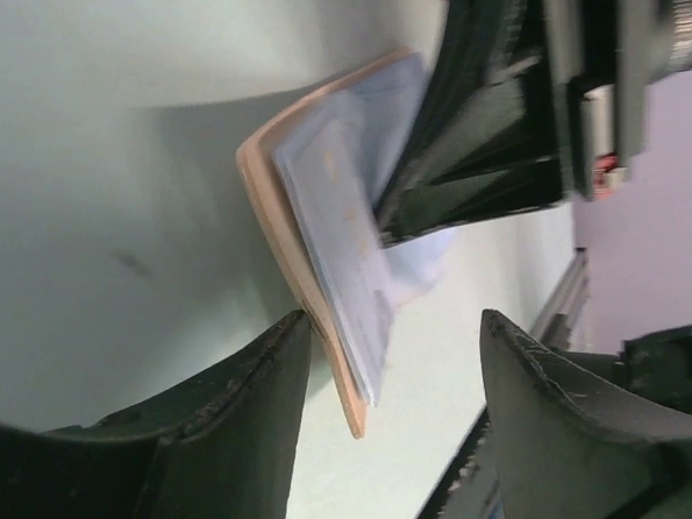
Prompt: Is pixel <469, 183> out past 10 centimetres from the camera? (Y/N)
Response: Y.

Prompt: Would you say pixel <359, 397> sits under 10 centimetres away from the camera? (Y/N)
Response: N.

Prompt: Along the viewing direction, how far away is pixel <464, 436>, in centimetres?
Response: 30.8 centimetres or so.

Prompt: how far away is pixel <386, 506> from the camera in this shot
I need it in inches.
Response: I'd estimate 9.0 inches.

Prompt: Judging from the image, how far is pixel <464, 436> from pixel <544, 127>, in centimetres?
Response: My estimate is 20.7 centimetres.

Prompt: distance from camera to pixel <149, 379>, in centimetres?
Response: It's 13.2 centimetres away.

